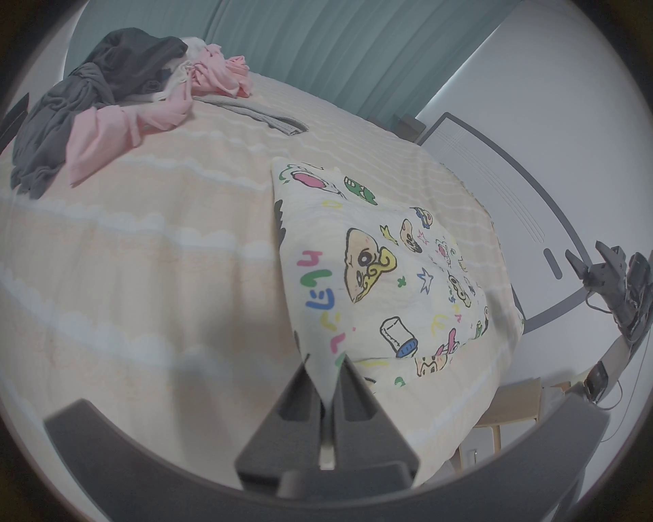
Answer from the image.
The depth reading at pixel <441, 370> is 14.8cm.
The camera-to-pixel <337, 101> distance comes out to 106.5cm.
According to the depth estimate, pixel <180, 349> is 6.9cm from the camera.
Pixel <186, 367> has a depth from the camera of 6.6cm.
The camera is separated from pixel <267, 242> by 13.0cm.
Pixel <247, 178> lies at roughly 15.7cm from the camera.
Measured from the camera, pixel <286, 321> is 10.7cm away.
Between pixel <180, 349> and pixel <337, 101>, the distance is 162.5cm.
